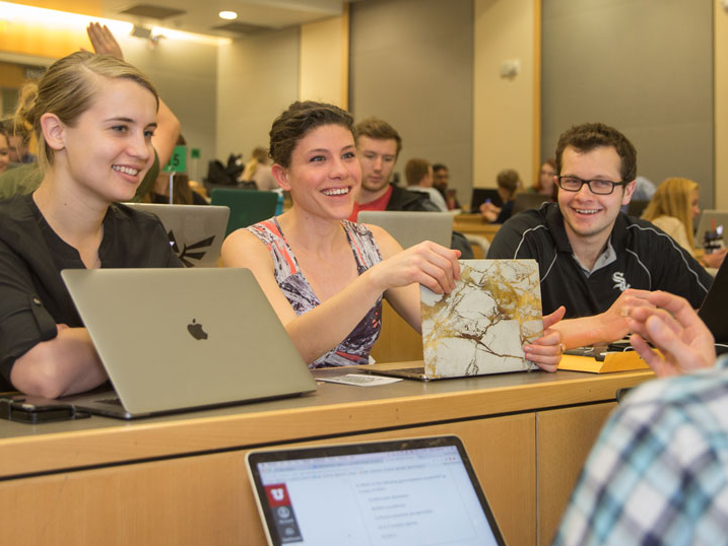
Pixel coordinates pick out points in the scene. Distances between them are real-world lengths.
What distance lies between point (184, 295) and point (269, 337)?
131mm

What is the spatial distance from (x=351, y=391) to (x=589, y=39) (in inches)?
313

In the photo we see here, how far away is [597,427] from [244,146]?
11813mm

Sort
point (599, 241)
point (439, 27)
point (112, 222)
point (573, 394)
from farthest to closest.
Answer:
point (439, 27)
point (599, 241)
point (112, 222)
point (573, 394)

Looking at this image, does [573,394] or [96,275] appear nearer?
[96,275]

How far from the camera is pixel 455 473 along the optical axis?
42.7 inches

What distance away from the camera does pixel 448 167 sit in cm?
1013

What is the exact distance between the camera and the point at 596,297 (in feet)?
7.80

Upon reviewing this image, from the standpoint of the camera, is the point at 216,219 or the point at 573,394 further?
the point at 216,219

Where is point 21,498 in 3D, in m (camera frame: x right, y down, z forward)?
(-0.34, 0.22, 0.89)

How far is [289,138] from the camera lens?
219 centimetres

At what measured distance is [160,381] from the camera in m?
1.04

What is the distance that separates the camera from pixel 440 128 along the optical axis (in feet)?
33.7

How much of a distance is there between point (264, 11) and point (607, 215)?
9772 millimetres

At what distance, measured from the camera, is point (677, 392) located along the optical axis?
608 millimetres

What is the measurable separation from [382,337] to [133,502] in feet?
5.82

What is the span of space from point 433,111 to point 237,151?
12.2 ft

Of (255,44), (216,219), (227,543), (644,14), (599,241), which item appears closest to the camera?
(227,543)

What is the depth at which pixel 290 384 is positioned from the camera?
1169 millimetres

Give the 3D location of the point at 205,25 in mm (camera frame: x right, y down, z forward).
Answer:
(-2107, -3290, 11922)

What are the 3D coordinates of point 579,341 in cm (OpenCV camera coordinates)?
(41, 13, 168)

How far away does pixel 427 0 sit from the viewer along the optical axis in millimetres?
10272

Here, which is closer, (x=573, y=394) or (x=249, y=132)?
(x=573, y=394)
